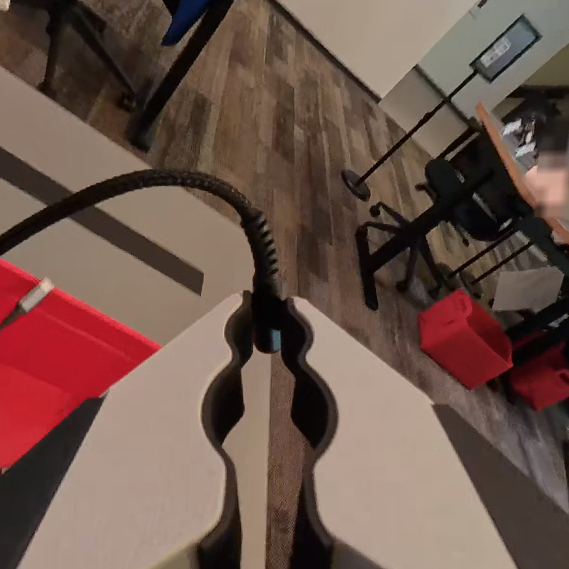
closer one (point (477, 456), point (456, 236)): point (477, 456)
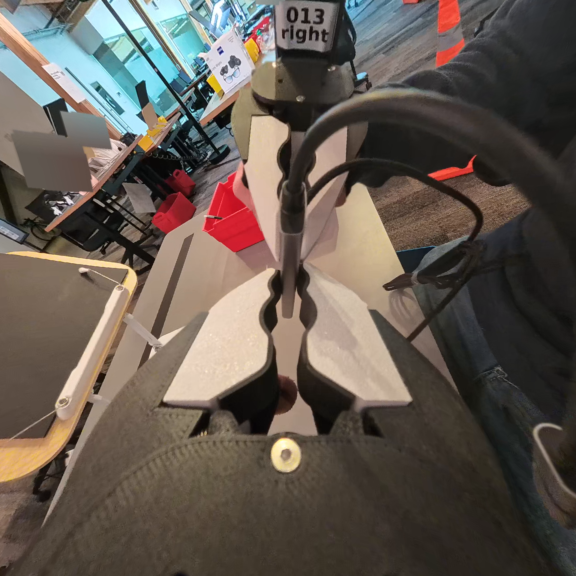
closer one (point (450, 79), point (350, 343)): point (350, 343)
